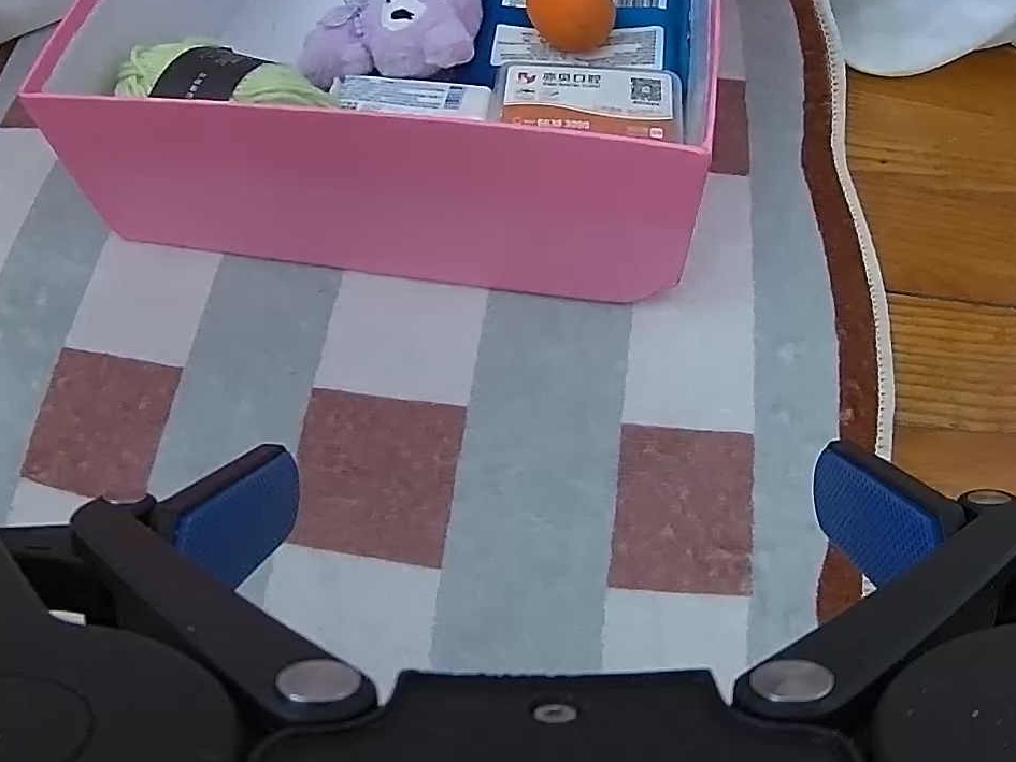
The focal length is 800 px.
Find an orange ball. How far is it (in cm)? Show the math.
Pixel: (571, 11)
Edge pixels: (529, 20), (615, 7)
Size in the image = √((615 − 529)² + (20 − 7)²) = 87 px
Real size ≈ 4.5 cm
Depth = focal length × real size / size in the image = 800 × 4.5 / 87 = 41.4 cm
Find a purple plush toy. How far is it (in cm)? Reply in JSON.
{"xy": [408, 25], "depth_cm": 37.7}
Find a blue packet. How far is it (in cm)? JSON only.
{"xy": [644, 36], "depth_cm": 40.0}
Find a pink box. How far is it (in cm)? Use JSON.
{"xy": [386, 191], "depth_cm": 29.8}
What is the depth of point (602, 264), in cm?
32.3
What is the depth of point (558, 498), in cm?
30.6
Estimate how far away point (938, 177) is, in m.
0.40
